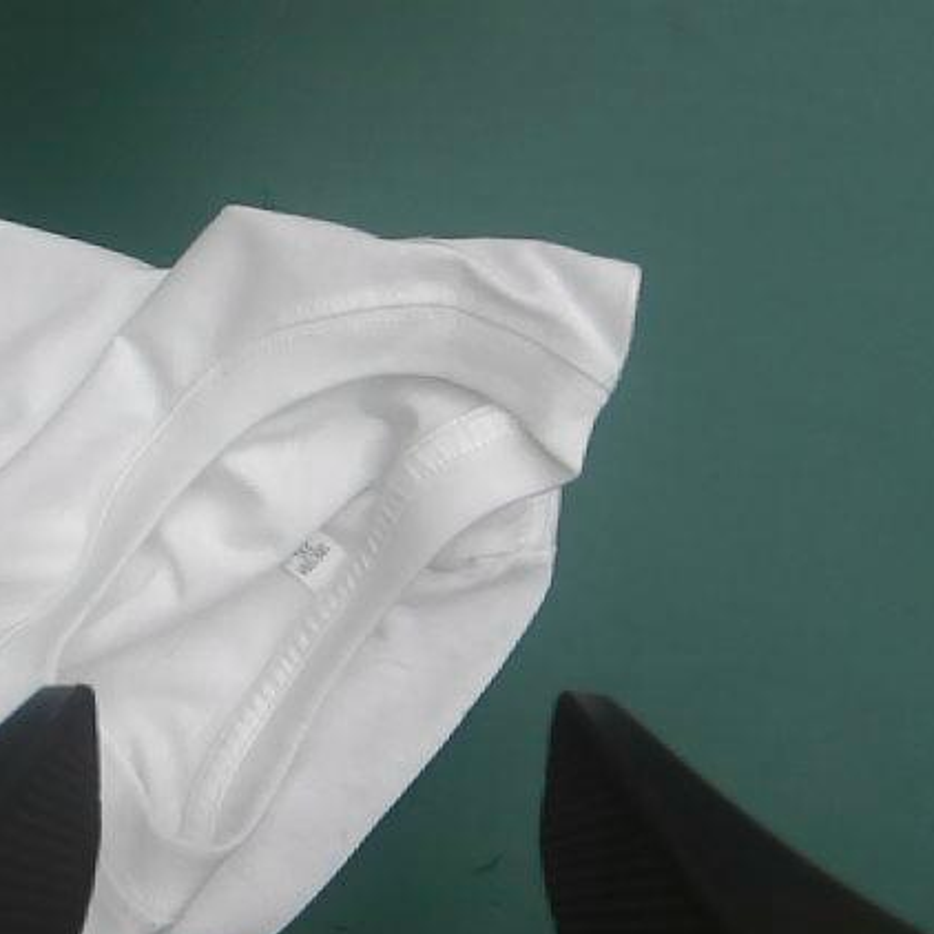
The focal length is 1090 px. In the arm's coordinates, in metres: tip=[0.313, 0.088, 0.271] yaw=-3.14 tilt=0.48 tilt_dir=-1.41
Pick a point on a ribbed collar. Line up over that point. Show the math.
Ribbed collar: pixel (266, 687)
Where the gripper would land: (362, 667)
Gap right in the picture ≈ -0.026 m
Gap up in the picture ≈ -0.006 m
Picture right, in the arm's axes = (cos(yaw), sin(yaw)) = (cos(-3.14), sin(-3.14)) = (-1.000, -0.002)
Picture up, in the arm's axes = (-sin(yaw), cos(yaw)) = (0.002, -1.000)
Move = gap right × picture right + gap up × picture up = -0.026 × (-1.000, -0.002) + (-0.006) × (0.002, -1.000) = (0.026, 0.006) m
New position = tip + move = (0.313, 0.088) + (0.026, 0.006) = (0.339, 0.094) m
Length of the move = √(0.026² + 0.006²) = 0.027 m
Lined up before moving (within 0.02 m)? 0.027 ≥ 0.02, so no
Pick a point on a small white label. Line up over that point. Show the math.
Small white label: pixel (306, 556)
Where the gripper would land: (362, 667)
Gap right in the picture ≈ -0.016 m
Gap up in the picture ≈ 0.031 m
Picture right, in the arm's axes = (cos(yaw), sin(yaw)) = (cos(-3.14), sin(-3.14)) = (-1.000, -0.002)
Picture up, in the arm's axes = (-sin(yaw), cos(yaw)) = (0.002, -1.000)
Move = gap right × picture right + gap up × picture up = -0.016 × (-1.000, -0.002) + 0.031 × (0.002, -1.000) = (0.016, -0.031) m
New position = tip + move = (0.313, 0.088) + (0.016, -0.031) = (0.329, 0.057) m
Length of the move = √(0.016² + (-0.031)²) = 0.035 m
Lined up before moving (within 0.02 m)? 0.035 ≥ 0.02, so no
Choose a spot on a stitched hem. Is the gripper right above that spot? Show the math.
Stitched hem: pixel (481, 350)
Where the gripper would land: (362, 667)
Gap right in the picture ≈ 0.030 m
Gap up in the picture ≈ 0.085 m
Picture right, in the arm's axes = (cos(yaw), sin(yaw)) = (cos(-3.14), sin(-3.14)) = (-1.000, -0.002)
Picture up, in the arm's axes = (-sin(yaw), cos(yaw)) = (0.002, -1.000)
Move = gap right × picture right + gap up × picture up = 0.030 × (-1.000, -0.002) + 0.085 × (0.002, -1.000) = (-0.030, -0.085) m
New position = tip + move = (0.313, 0.088) + (-0.030, -0.085) = (0.283, 0.003) m
Length of the move = √((-0.030)² + (-0.085)²) = 0.090 m
Lined up (within 0.02 m)? 0.090 ≥ 0.02, so no
